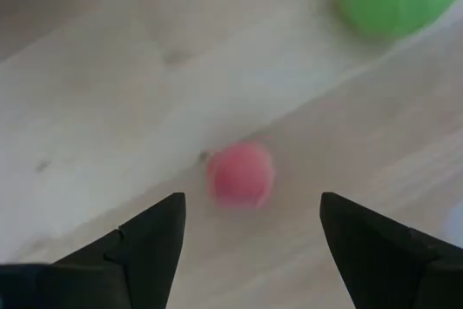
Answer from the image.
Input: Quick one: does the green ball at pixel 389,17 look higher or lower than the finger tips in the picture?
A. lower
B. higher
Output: B.
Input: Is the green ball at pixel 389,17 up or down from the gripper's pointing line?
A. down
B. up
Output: B.
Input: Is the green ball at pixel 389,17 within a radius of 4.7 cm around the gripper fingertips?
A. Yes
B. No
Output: B.
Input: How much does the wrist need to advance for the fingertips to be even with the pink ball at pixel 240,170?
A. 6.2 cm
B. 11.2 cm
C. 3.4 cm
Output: C.
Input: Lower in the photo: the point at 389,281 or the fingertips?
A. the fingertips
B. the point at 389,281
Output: B.
